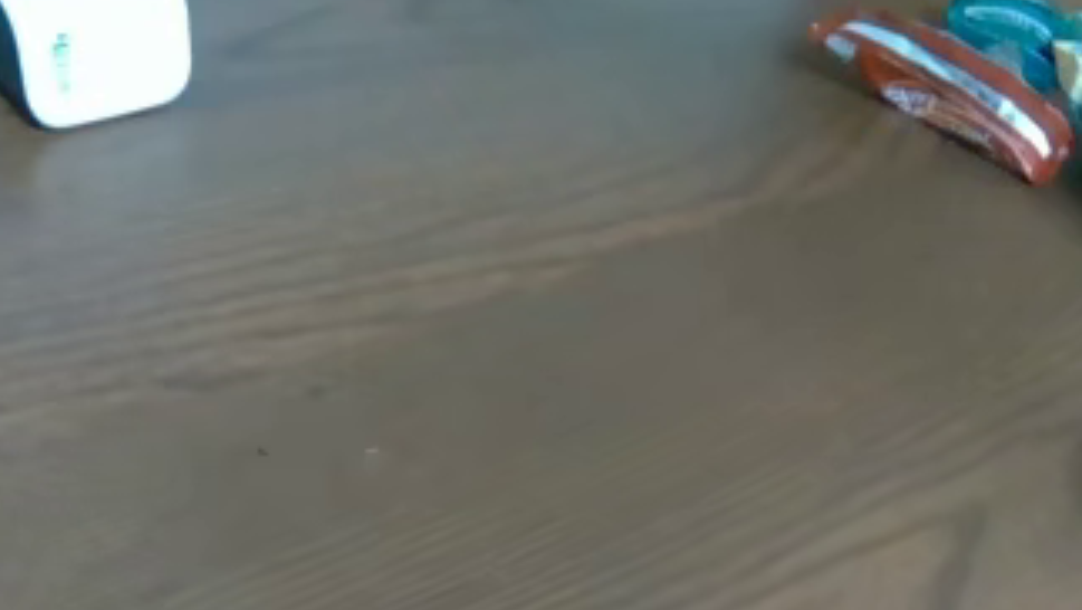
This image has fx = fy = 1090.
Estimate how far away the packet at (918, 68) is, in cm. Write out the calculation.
Actual size ≈ 15.7 cm
Endpoints: (829, 18), (1068, 153)
Size in the image = √((1068 - 829)² + (153 - 18)²) = 274 px
Depth = focal length · actual size / size in the image = 1090 · 15.7 / 274 = 62.5 cm
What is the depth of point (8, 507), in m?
0.338
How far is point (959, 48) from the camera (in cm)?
62.4
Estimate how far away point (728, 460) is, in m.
0.405
